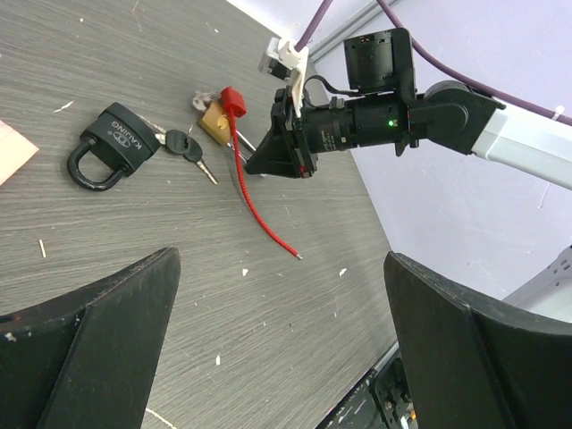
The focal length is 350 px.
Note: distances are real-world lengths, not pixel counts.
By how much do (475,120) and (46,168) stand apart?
0.401 m

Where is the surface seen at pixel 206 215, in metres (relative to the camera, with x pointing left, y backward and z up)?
(0.089, -0.394, 0.001)

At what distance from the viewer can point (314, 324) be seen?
1.536 feet

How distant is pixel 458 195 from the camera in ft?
2.628

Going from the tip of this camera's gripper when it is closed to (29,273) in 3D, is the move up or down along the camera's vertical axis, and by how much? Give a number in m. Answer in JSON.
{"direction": "down", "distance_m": 0.023}

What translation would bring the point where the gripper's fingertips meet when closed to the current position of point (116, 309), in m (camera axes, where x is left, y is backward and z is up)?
(0.043, 0.057, -0.008)

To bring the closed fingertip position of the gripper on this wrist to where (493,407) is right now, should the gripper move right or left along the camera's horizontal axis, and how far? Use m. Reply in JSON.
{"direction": "right", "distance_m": 0.046}

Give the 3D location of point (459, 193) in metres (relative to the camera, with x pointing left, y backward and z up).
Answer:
(-0.399, -0.800, 0.052)

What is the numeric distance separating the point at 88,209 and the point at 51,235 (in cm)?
3.7

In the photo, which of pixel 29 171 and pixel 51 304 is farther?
pixel 29 171

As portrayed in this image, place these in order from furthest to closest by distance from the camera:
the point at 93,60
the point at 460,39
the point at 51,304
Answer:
the point at 460,39
the point at 93,60
the point at 51,304

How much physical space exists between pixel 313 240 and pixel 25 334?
50.4cm

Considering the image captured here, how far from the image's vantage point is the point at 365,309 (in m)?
0.601

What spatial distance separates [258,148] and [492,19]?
2.139 feet

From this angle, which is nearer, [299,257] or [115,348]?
[115,348]

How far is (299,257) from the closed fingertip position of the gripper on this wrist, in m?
0.359

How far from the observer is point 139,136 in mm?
326

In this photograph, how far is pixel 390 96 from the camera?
1.266 feet

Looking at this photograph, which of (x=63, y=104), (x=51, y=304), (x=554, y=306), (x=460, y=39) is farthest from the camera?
(x=460, y=39)

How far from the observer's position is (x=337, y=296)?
1.785 feet

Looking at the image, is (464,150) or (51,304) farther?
(464,150)

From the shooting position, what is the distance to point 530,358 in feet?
0.200

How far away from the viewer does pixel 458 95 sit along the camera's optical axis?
0.356m

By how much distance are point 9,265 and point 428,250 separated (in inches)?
31.96

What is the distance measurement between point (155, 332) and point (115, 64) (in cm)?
35.7

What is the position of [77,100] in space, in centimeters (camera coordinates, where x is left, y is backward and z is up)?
(19.4, -32.2, 10.7)

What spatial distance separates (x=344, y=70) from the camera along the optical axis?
3.057 ft
